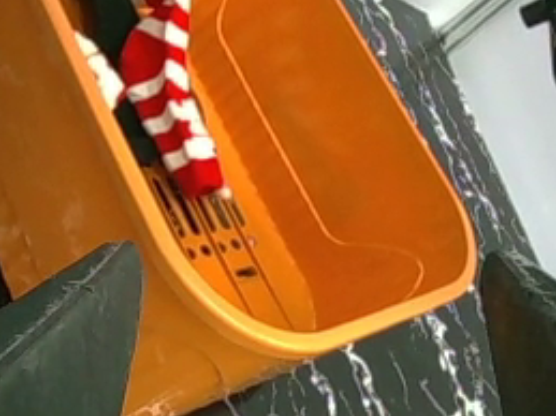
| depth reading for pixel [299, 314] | 25 in |
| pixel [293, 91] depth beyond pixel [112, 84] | 5 in |
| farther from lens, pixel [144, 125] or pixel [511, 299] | Pixel [144, 125] |
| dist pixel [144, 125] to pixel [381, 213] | 7 in |
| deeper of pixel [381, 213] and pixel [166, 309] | Pixel [381, 213] |
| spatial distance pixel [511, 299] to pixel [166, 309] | 11 in |
